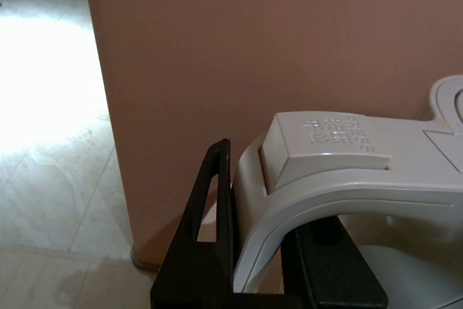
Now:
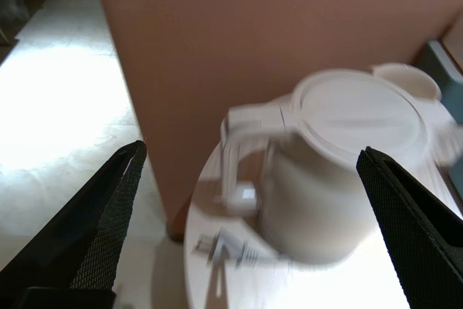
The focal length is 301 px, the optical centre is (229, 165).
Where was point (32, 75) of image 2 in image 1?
[8, 46]
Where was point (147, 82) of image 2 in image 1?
[133, 72]
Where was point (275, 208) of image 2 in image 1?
out of view
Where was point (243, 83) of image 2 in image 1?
[265, 97]
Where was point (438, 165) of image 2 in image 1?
out of view
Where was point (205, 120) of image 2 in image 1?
[203, 137]
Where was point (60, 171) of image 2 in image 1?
[17, 161]
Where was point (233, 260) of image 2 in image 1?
out of view
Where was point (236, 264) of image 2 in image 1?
out of view
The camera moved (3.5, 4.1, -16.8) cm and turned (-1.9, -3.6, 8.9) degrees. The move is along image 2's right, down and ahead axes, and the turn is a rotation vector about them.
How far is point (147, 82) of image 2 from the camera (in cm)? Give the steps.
In image 1: (133, 72)
Lens distortion: small
Without the rotation = (133, 72) rotated by (1.9, 3.6, -8.9) degrees = (139, 77)
Parallax in x = 139 - 147 = -8 px, too small to triangulate
Depth by eye ≈ 59.2 cm
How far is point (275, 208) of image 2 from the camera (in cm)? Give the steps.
In image 1: out of view, so can't triangulate
Depth by eye ≈ 32.0 cm
